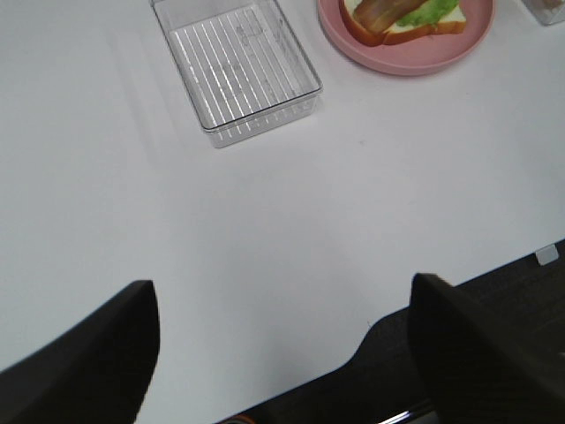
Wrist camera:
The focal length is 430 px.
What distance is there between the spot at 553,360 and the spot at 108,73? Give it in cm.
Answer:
53.0 cm
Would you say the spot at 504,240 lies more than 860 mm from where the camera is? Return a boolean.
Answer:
False
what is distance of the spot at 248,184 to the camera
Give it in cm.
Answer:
46.2 cm
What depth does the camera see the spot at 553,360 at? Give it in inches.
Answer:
3.0 in
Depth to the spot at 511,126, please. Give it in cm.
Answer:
48.7 cm
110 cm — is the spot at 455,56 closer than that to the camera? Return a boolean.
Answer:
True
